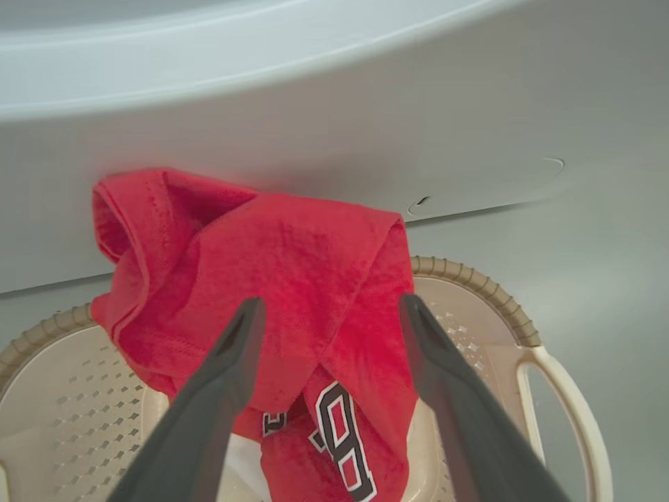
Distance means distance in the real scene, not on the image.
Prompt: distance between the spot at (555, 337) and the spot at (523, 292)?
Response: The distance is about 6.2 centimetres.

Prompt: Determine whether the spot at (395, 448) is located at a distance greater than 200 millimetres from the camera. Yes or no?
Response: No

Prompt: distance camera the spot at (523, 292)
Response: The depth is 36.5 centimetres.

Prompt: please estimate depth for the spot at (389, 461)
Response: It's about 17.0 centimetres away.

